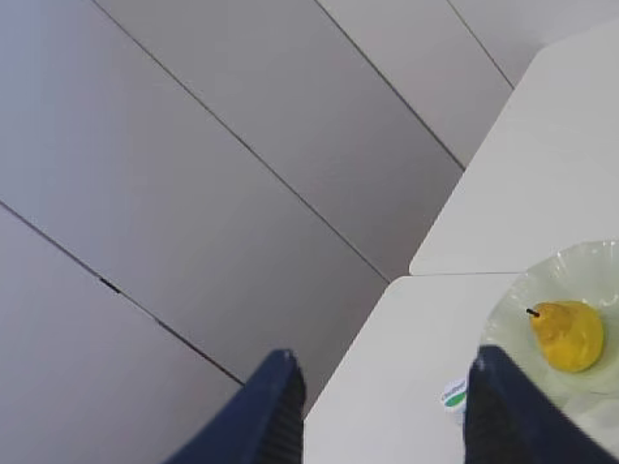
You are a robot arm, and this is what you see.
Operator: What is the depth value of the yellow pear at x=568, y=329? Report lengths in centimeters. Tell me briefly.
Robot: The yellow pear at x=568, y=329 is at a depth of 64.1 centimeters.
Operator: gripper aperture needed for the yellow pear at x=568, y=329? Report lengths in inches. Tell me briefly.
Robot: A gripper closing on the yellow pear at x=568, y=329 needs an opening of about 2.7 inches.
